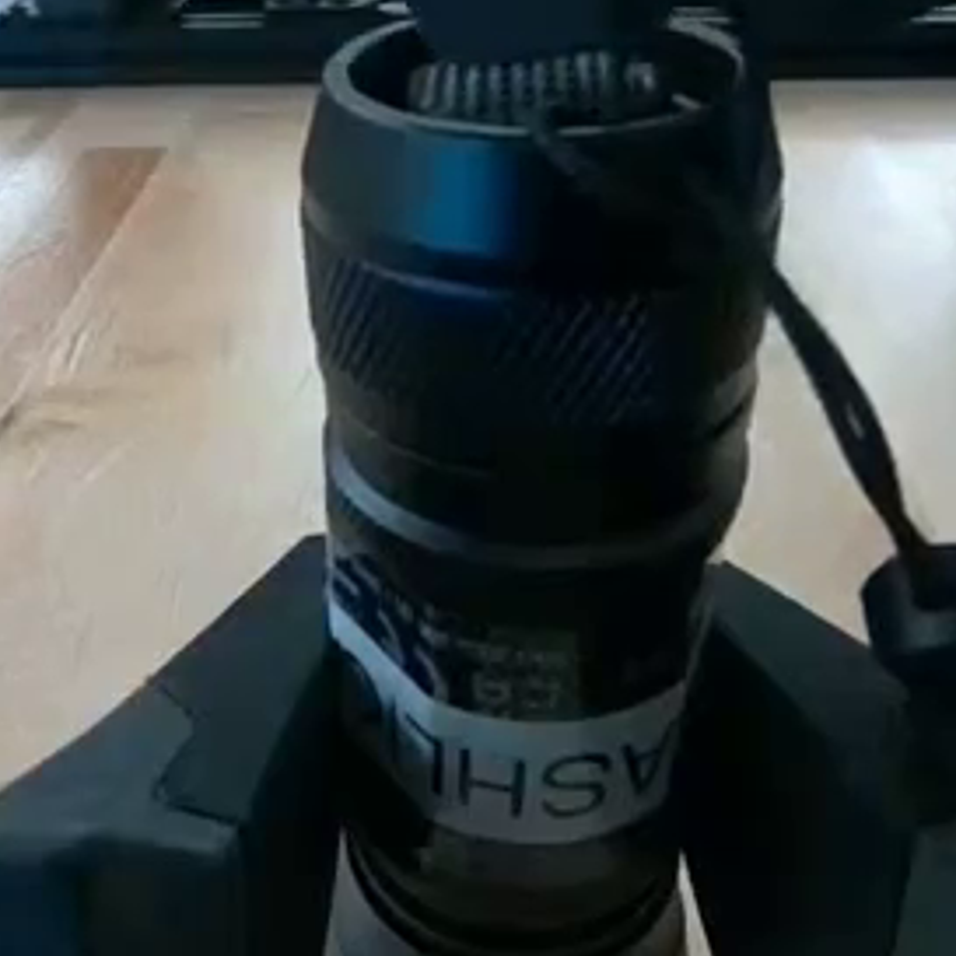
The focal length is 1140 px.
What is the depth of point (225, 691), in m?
0.073
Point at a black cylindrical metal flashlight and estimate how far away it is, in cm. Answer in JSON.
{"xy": [537, 337], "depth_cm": 6.4}
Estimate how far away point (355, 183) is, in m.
0.066
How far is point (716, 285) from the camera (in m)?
0.065
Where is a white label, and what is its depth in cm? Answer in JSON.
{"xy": [513, 782], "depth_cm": 7.9}
